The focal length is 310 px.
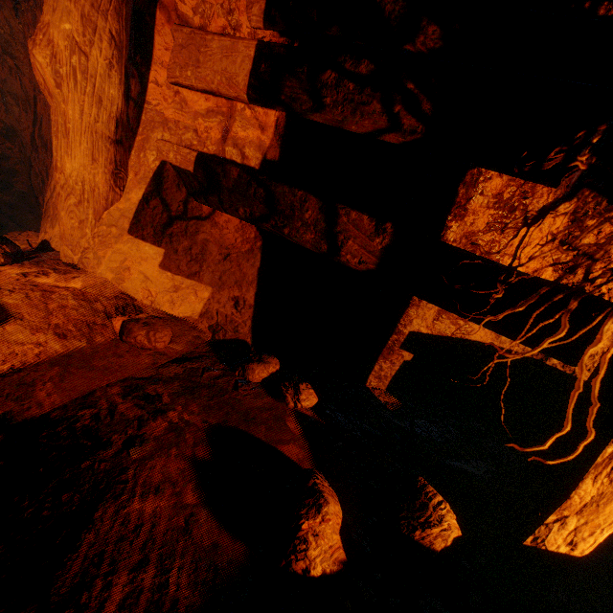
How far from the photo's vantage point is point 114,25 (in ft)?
4.77

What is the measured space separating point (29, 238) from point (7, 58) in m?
2.16

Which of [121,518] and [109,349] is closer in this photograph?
[121,518]

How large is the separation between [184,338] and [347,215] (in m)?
1.17

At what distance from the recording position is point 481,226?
156 cm

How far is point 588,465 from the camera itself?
908 millimetres

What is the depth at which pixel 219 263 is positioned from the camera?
6.04 ft

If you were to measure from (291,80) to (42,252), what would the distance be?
1955 mm

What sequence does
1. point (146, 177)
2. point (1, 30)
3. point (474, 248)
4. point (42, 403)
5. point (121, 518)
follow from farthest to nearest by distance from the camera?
point (1, 30), point (146, 177), point (474, 248), point (42, 403), point (121, 518)

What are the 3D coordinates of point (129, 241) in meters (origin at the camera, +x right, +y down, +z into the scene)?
(-1.01, -0.37, 1.75)

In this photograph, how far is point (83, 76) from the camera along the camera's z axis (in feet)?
4.83

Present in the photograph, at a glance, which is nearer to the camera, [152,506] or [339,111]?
[152,506]

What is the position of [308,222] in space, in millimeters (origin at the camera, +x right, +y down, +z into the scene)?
(11, -391, 1429)

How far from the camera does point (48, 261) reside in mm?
1812

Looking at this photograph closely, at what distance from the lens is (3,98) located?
337 centimetres

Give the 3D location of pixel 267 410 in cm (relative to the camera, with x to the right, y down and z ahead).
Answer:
(-20, 53, 156)

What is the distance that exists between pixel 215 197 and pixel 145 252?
1.72 ft

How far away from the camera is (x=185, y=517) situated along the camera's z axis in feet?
3.39

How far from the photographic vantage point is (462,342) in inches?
73.4

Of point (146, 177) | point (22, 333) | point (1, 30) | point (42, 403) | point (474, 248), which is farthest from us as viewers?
point (1, 30)

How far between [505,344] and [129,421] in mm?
1982

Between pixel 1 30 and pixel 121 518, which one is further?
pixel 1 30

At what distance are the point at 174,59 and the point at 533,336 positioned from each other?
6.85 ft
